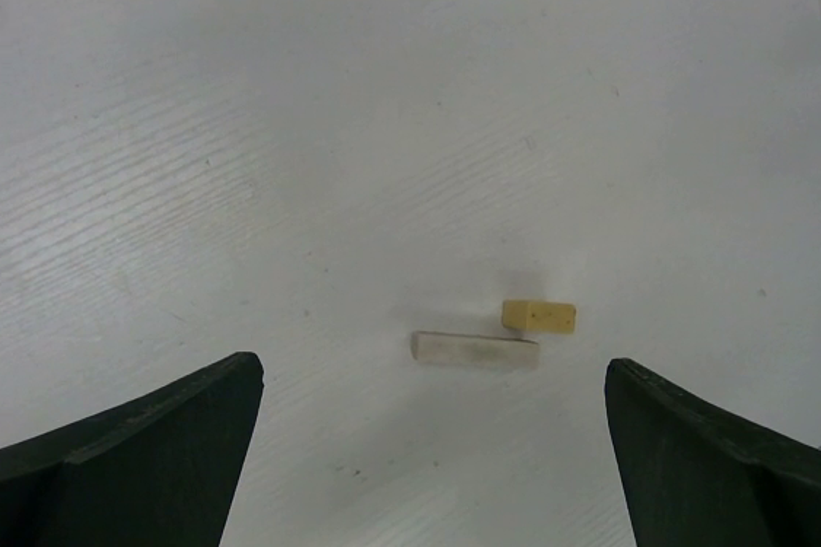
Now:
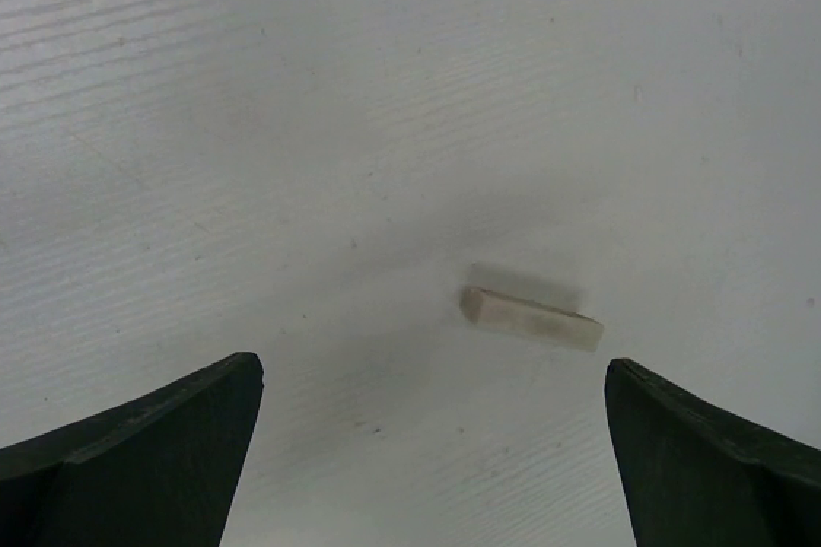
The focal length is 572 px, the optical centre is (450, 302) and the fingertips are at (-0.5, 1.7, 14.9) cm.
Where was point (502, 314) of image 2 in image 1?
[437, 347]
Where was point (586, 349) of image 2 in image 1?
[529, 367]
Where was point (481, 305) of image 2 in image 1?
[418, 343]
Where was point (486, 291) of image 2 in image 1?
[428, 332]
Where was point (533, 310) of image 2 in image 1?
[469, 340]
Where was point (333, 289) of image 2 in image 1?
[295, 353]
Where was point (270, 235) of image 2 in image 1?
[236, 316]
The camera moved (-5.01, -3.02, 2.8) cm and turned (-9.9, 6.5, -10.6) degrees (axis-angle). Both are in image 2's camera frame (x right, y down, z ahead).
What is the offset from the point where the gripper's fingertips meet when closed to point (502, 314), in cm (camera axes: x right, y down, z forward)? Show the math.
In image 1: (437, 347)
Lens distortion: small
With the camera's turn undone = (437, 347) rotated by (9.9, -6.5, 10.6) degrees = (373, 239)
Disparity in x = 373 - 502 = -129 px
Pixels from centre = 373 - 450 = -77 px
Depth = (focal length * move right - pixels from centre * move ahead) / disparity = (572 * (-5.01) - (-77) * 2.8) / (-129) = (-2865.72 - (-215.6)) / (-129) = -2650.12 / (-129) = 20.5 cm
Right of the camera = (x - centre x) * depth / focal length = (502 - 450) * 20.5 / 572 = 1.9 cm
Down from the camera = (y - centre y) * depth / focal length = (314 - 302) * 20.5 / 572 = 0.4 cm
Offset = (right, down, depth) - fingertips = (1.9, 0.4, 20.5) - (-0.5, 1.7, 14.9) = (2.4, -1.3, 5.6) cm
Between the fingers? no
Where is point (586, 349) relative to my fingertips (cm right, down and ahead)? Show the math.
In image 1: (529, 367)
Lens distortion: small
With the camera's turn undone = (529, 367) rotated by (9.9, -6.5, 10.6) degrees = (460, 275)
Disparity in x = 460 - 586 = -126 px
Pixels from centre = 460 - 450 = 10 px
Depth = (focal length * move right - pixels from centre * move ahead) / disparity = (572 * (-5.01) - 10 * 2.8) / (-126) = (-2865.72 - 28) / (-126) = -2893.72 / (-126) = 23.0 cm
Right of the camera = (x - centre x) * depth / focal length = (586 - 450) * 23.0 / 572 = 5.5 cm
Down from the camera = (y - centre y) * depth / focal length = (349 - 302) * 23.0 / 572 = 1.9 cm
Offset = (right, down, depth) - fingertips = (5.5, 1.9, 23.0) - (-0.5, 1.7, 14.9) = (6.0, 0.2, 8.1) cm
Between the fingers? no
